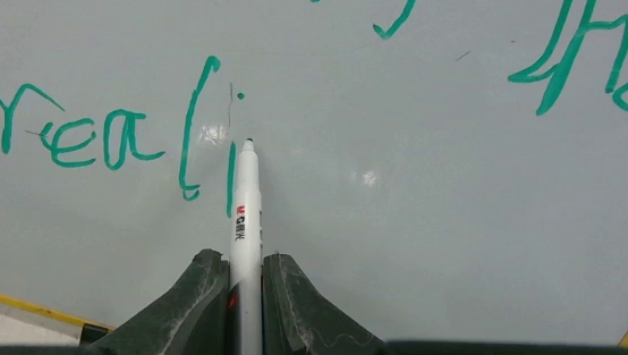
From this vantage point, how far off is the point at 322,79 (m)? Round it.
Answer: around 0.19 m
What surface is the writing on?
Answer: The writing is on a pale whiteboard-like surface.
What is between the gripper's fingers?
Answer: A white marker is held between the gripper's fingers.
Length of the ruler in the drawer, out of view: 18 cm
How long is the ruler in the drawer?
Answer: 18 cm
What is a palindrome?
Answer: A palindrome is a word or phrase that reads the same forwards and backwards.
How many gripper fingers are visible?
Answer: Two gripper fingers are visible.
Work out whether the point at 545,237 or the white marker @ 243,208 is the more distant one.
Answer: the point at 545,237
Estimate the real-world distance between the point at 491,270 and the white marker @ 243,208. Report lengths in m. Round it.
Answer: around 0.12 m
